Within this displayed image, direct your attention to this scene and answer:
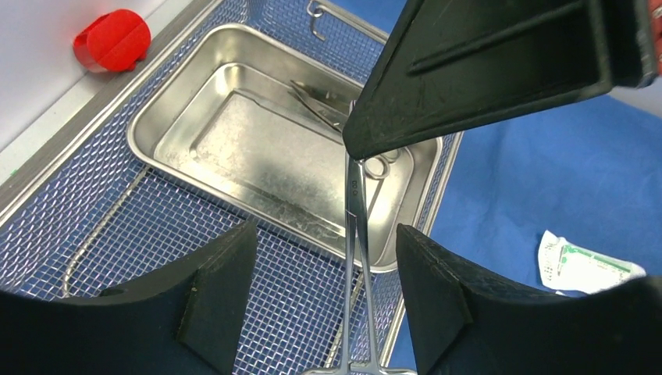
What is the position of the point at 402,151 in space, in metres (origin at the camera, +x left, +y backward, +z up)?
(-0.075, -0.355, 0.041)

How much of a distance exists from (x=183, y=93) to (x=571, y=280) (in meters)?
0.422

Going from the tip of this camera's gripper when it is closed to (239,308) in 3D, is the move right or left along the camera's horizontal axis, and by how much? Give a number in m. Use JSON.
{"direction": "left", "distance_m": 0.030}

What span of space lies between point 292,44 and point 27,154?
0.890ft

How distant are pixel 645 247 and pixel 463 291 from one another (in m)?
0.464

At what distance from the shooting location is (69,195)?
232mm

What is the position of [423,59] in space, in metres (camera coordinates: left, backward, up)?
(-0.030, -0.107, 0.041)

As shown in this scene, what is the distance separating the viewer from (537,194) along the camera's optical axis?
381mm

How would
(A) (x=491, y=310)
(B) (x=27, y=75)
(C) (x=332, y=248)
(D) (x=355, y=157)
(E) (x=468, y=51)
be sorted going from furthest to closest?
(B) (x=27, y=75) → (C) (x=332, y=248) → (D) (x=355, y=157) → (E) (x=468, y=51) → (A) (x=491, y=310)

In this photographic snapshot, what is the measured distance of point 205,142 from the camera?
1.001ft

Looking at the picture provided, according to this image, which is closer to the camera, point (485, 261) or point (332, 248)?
point (332, 248)

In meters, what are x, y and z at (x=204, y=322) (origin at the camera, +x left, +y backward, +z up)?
(0.033, -0.088, -0.035)

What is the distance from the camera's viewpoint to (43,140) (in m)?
0.299

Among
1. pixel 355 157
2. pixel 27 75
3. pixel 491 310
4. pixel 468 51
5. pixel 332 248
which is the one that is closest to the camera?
pixel 491 310

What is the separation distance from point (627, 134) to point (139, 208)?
23.62 inches

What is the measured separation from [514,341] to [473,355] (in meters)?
0.017

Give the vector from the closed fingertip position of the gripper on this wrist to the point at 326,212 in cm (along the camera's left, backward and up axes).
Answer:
(0.1, -16.0, -0.2)

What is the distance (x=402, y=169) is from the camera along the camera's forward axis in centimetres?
34.7

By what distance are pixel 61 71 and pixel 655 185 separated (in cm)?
68.7

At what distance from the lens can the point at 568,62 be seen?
0.299 ft

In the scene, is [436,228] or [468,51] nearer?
[468,51]

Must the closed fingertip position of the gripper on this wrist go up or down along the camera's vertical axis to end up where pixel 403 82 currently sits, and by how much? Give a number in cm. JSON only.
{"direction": "up", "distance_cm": 5.3}

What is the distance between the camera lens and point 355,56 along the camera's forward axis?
360 mm

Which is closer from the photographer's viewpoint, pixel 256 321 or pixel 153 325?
pixel 153 325

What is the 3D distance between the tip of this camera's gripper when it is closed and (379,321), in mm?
126

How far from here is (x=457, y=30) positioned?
10.0cm

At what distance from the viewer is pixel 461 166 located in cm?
37.0
